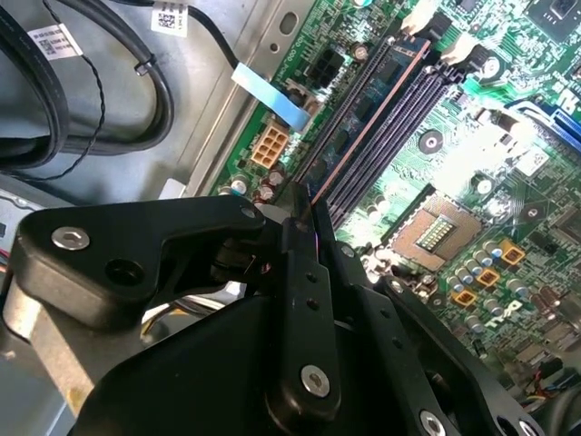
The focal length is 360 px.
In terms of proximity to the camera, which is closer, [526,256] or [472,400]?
[472,400]

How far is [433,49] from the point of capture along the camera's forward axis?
5.70 inches

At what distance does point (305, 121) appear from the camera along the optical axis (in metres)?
0.145

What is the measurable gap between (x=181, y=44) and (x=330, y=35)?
0.068 meters

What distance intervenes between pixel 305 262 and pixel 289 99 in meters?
0.081

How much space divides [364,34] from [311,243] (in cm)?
9.2

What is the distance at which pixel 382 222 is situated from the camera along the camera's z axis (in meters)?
0.194

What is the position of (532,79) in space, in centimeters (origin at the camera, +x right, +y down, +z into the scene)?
(10.9, -6.2, 15.9)

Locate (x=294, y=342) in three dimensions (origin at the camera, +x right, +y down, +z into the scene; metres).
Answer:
(0.001, 0.024, 0.068)

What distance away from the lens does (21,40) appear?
0.133m

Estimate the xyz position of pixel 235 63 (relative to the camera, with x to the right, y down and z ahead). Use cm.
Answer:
(-2.2, -6.3, 14.6)

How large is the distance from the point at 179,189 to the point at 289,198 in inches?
2.67

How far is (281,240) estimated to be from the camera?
0.375 ft

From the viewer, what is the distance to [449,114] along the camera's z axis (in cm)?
16.6

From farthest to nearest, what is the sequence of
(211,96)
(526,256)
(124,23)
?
(526,256), (211,96), (124,23)

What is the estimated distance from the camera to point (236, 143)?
0.565 ft

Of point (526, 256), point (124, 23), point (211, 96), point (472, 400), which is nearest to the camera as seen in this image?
point (472, 400)

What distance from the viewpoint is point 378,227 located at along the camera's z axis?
0.195 meters

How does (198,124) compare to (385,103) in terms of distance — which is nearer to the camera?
(385,103)

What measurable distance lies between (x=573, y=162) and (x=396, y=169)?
0.089 meters

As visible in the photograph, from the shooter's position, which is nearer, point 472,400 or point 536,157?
point 472,400

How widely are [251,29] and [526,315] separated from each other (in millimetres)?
238

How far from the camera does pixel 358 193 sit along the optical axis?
180mm
